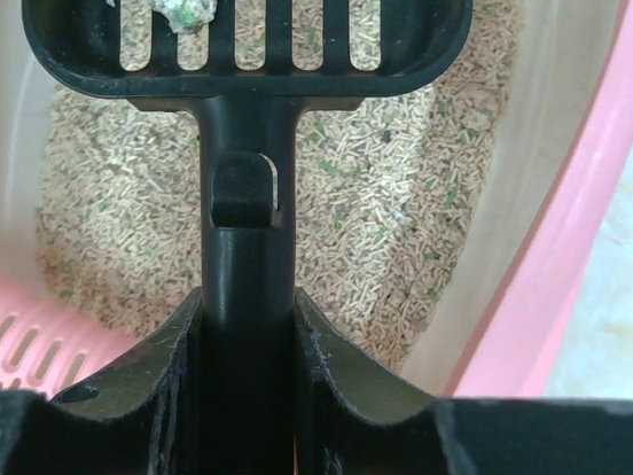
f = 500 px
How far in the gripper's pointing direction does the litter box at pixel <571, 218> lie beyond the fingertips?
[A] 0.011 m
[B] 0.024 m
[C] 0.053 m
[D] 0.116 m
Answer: [A] 0.011 m
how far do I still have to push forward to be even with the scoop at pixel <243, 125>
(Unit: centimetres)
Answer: 1.1 cm.
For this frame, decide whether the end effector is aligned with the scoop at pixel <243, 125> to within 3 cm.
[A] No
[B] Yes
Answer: [A] No
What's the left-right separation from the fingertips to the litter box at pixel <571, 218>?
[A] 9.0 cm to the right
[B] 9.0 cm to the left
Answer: [A] 9.0 cm to the right
